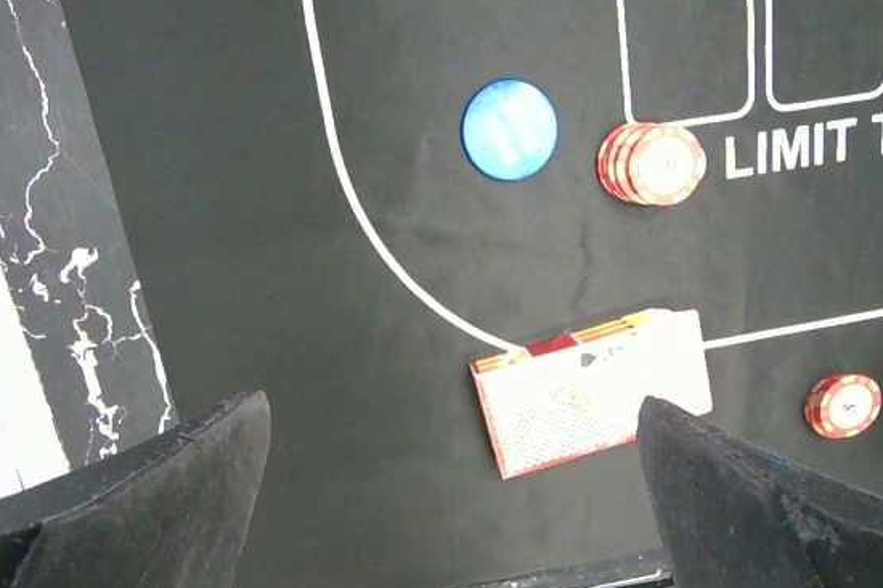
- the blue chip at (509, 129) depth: 31.7 cm
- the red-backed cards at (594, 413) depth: 34.7 cm
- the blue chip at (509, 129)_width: 5.0 cm
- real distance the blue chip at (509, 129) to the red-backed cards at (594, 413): 15.8 cm
